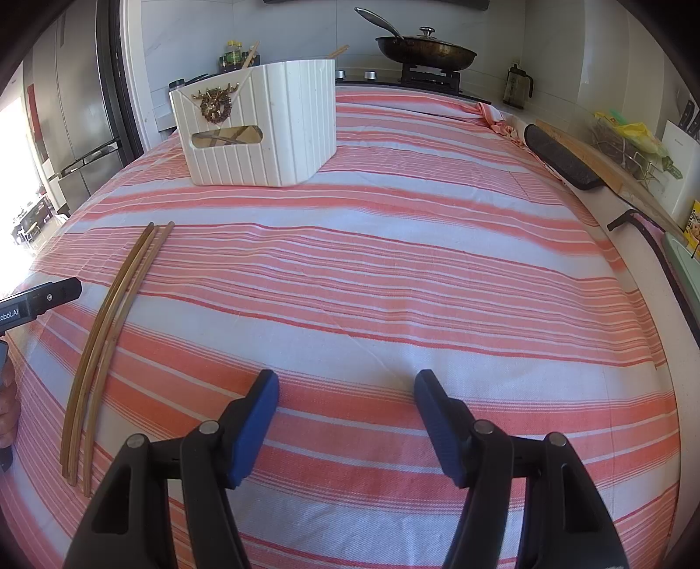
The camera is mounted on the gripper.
Next: depth of the surface at (148, 265) minus depth of the surface at (278, 525). [centimetres] Answer in a sentence. The distance from the camera to the surface at (148, 265) minus the distance to the surface at (278, 525) comes out to 9.5 cm.
Next: depth of the surface at (270, 263) minus depth of the surface at (327, 405). [centimetres] Answer in a sentence. The distance from the camera to the surface at (270, 263) minus the distance to the surface at (327, 405) comes out to 5.5 cm.
Next: depth of the surface at (424, 149) minus depth of the surface at (378, 267). [centimetres] Answer in a sentence. The distance from the camera to the surface at (424, 149) minus the distance to the surface at (378, 267) comes out to 13.7 cm.
Tell me how far into the scene the surface at (362, 258) sits, measured from the camera. [centimetres] Answer in a sentence. The distance from the camera to the surface at (362, 258) comes out to 17.1 cm.
